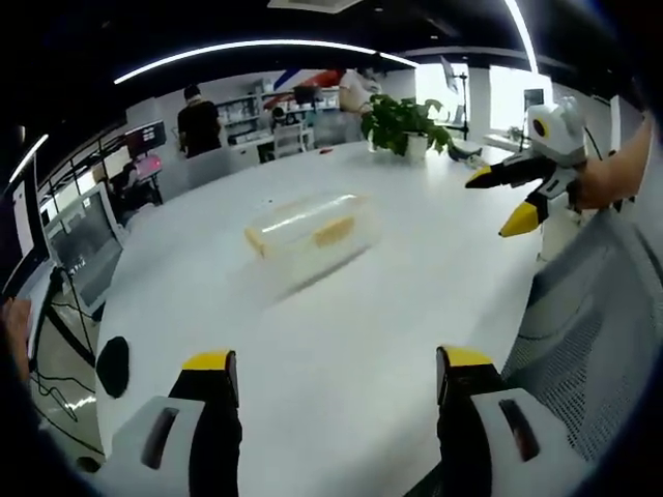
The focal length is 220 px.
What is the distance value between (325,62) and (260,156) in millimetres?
3451

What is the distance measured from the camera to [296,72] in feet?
12.669

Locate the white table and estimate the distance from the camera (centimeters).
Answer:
(342, 342), 21.9 centimeters

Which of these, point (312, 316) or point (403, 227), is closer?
point (312, 316)

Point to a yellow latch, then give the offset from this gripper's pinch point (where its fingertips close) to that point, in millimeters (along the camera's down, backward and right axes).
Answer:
(334,231), offset (-73, -154, -1)

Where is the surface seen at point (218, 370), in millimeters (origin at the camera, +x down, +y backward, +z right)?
(53, -76, -52)

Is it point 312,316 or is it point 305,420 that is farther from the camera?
point 312,316

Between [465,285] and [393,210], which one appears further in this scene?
[393,210]

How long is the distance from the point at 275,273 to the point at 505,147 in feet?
14.760

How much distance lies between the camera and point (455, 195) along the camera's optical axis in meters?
0.510

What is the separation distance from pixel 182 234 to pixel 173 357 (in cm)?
40.0

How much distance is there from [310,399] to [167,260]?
0.437 meters

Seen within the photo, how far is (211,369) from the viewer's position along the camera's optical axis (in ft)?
0.247

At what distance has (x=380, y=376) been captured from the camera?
0.181m

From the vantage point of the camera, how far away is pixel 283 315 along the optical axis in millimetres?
255

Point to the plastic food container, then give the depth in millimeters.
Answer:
(310, 233), 268 millimeters

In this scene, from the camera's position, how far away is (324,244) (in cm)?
28.3

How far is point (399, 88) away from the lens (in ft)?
14.178

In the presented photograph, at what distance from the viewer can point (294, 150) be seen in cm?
287.7

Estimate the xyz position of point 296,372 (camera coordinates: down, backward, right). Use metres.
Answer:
(0.123, -0.192, -0.040)

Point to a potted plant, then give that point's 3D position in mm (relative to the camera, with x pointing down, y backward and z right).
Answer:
(406, 122), at (-456, -669, 250)
